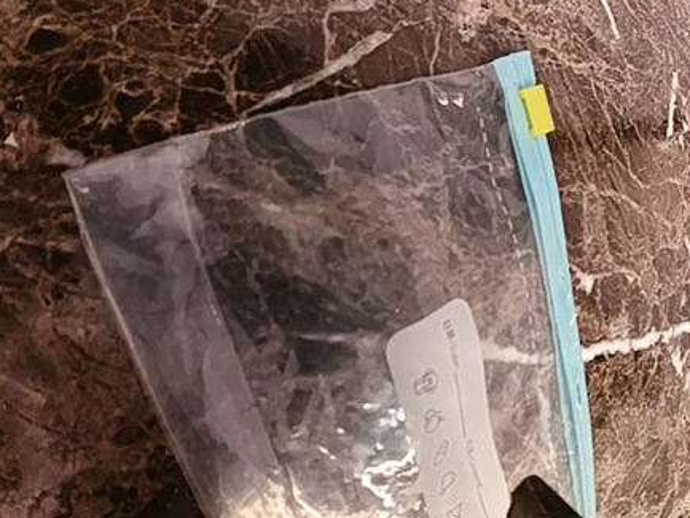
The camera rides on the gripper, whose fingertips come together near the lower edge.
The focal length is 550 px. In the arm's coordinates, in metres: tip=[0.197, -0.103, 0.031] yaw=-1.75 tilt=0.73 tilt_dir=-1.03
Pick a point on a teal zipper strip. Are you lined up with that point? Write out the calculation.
Teal zipper strip: pixel (517, 74)
Where the gripper would land if it went straight down: (293, 468)
Error right in the picture ~ 0.075 m
Error up in the picture ~ 0.098 m
Picture right, in the arm's axes = (cos(yaw), sin(yaw)) = (cos(-1.75), sin(-1.75)) = (-0.178, -0.984)
Picture up, in the arm's axes = (-sin(yaw), cos(yaw)) = (0.984, -0.178)
Move = error right * picture right + error up * picture up = 0.075 * (-0.178, -0.984) + 0.098 * (0.984, -0.178) = (0.083, -0.091) m
New position = tip + move = (0.197, -0.103) + (0.083, -0.091) = (0.280, -0.194) m
Distance to move = sqrt(0.083**2 + (-0.091)**2) = 0.123 m
Lined up (within 0.02 m)? 0.123 >= 0.02, so no
